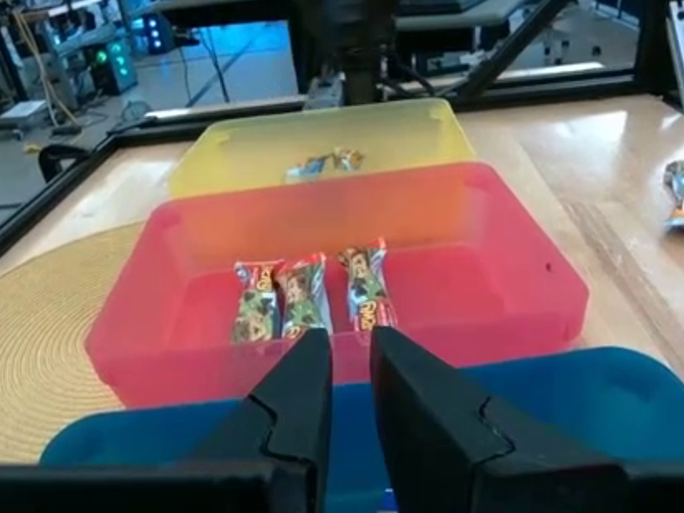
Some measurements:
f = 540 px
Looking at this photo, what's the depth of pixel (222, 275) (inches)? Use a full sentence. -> Looking through the camera, pixel (222, 275) is about 17.4 inches away.
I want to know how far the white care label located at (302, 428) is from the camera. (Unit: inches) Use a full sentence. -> No white care label in view, so I can't say.
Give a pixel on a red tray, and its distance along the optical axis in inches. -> (491, 262), 16.1 inches
